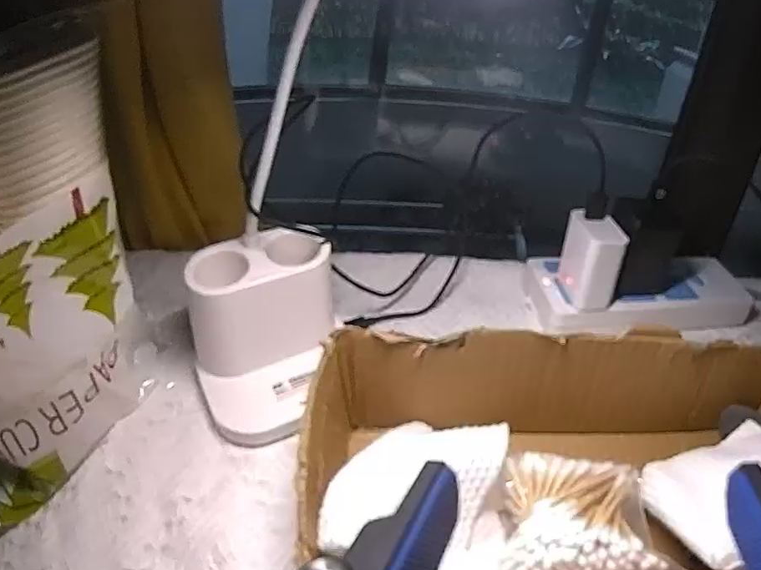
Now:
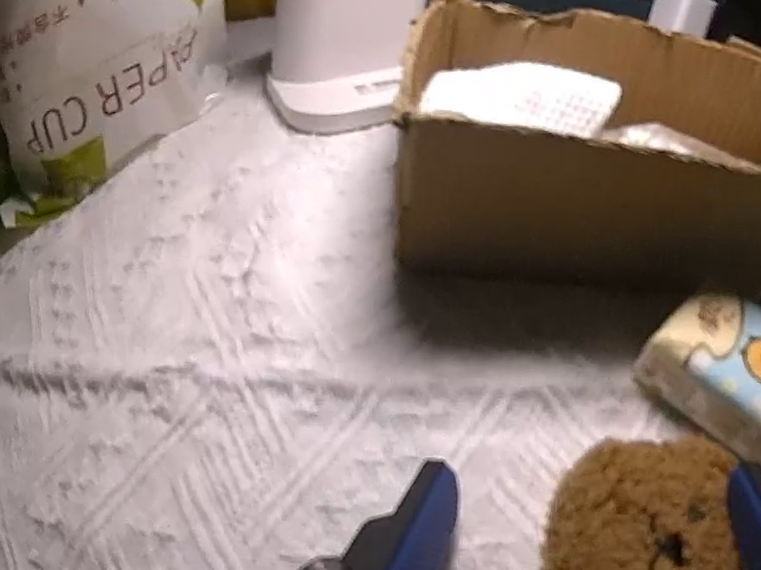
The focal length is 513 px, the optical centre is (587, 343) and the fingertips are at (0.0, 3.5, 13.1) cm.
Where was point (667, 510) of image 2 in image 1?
out of view
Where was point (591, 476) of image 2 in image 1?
out of view
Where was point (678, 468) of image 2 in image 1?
out of view
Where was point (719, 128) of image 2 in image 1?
[625, 412]
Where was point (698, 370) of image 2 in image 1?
out of view
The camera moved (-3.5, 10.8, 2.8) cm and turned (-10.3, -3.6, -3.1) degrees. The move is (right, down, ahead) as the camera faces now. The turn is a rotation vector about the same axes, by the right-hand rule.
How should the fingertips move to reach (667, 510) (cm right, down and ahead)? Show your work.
In image 1: out of view, so can't triangulate
Depth by eye ≈ 11.0 cm
Right of the camera ≈ 1.8 cm
Down from the camera ≈ 3.8 cm
From the fingertips = (right, down, depth) - fingertips = (1.8, 3.8, 11.0) - (0.0, 3.5, 13.1) = (1.8, 0.3, -2.1) cm
If I closed now, would that point be between the fingertips? yes
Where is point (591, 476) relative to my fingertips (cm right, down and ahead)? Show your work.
In image 1: out of view, so can't triangulate
Depth by eye ≈ 11.6 cm
Right of the camera = (x - centre x) · depth / focal length = (591 - 587) · 11.6 / 513 = 0.1 cm
Down from the camera = (y - centre y) · depth / focal length = (476 - 343) · 11.6 / 513 = 3.0 cm
From the fingertips = (right, down, depth) - fingertips = (0.1, 3.0, 11.6) - (0.0, 3.5, 13.1) = (0.1, -0.5, -1.5) cm
If I closed now, would that point be between the fingertips? yes
